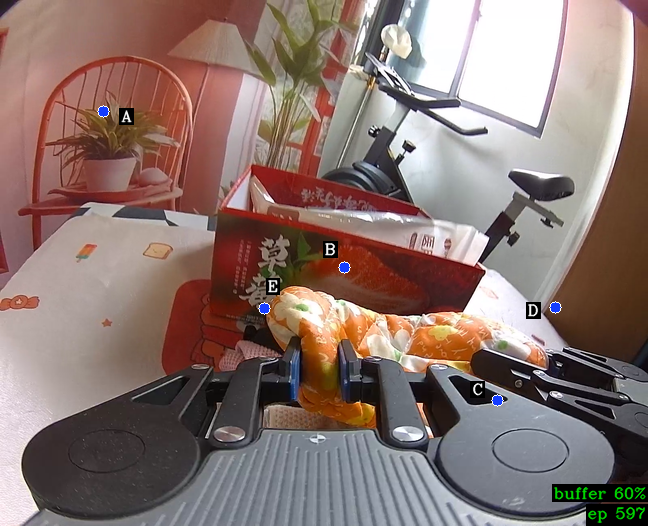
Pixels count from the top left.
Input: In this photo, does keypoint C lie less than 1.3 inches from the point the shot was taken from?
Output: No
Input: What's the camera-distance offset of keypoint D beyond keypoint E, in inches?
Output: 9.1 inches
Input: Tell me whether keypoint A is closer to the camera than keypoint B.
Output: No
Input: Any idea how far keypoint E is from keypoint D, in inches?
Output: 26.7 inches
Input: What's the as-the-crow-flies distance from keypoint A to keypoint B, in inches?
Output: 27.2 inches
